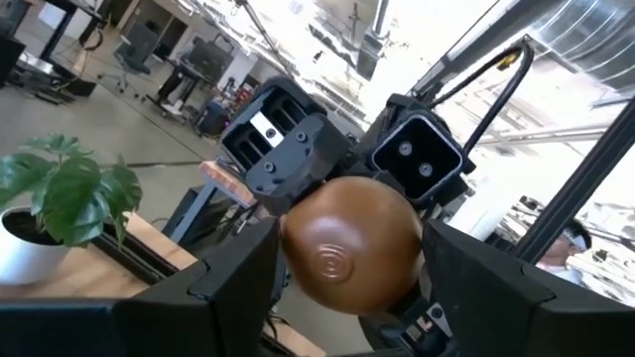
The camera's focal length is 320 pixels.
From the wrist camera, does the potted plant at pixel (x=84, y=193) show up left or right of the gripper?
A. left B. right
A. left
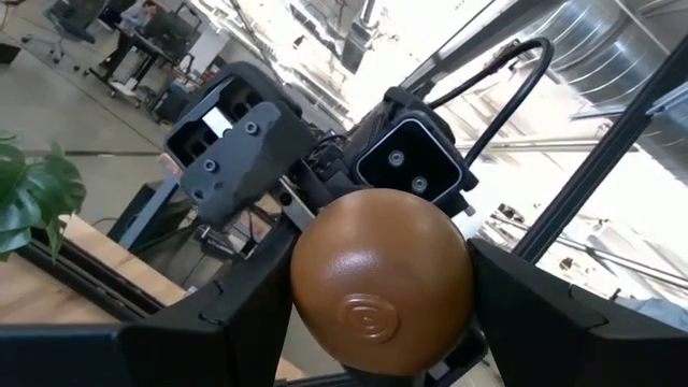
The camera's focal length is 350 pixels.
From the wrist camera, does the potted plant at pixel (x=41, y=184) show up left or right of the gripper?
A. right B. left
B. left
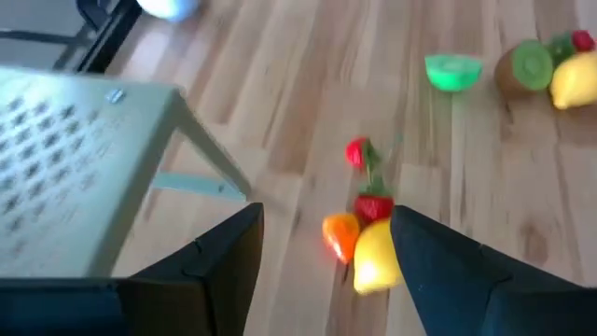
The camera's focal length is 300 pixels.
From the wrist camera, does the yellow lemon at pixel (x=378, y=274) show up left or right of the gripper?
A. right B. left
A. right
